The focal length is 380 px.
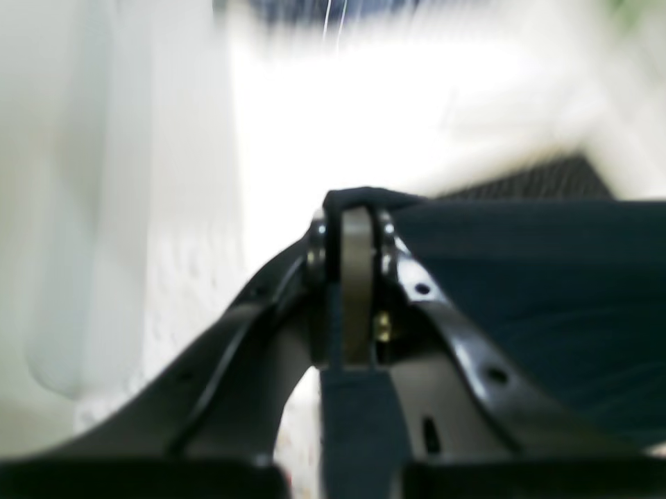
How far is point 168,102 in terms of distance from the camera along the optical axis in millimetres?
423

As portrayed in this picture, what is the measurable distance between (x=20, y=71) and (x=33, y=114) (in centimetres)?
5.0

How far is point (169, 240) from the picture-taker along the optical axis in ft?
1.248

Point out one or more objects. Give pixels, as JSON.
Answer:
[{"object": "t-shirt", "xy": [588, 298]}, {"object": "keyboard", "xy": [547, 177]}]

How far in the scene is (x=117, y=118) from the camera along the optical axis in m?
0.412

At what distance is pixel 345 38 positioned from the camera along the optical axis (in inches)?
18.53

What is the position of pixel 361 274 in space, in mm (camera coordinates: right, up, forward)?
(7, -7, 96)

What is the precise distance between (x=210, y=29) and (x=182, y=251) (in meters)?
0.274

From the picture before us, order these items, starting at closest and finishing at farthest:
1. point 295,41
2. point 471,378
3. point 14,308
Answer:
point 471,378
point 14,308
point 295,41

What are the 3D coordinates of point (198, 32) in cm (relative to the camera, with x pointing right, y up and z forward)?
(-15.7, 25.5, 44.9)

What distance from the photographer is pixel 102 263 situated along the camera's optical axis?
0.368 m

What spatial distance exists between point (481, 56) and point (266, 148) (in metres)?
0.306

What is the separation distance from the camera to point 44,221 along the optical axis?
37.3cm

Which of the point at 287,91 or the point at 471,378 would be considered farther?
the point at 287,91

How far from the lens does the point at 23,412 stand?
0.324 m

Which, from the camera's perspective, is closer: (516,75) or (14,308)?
(14,308)

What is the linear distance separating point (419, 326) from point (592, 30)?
0.641m

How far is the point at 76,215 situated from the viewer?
379 mm
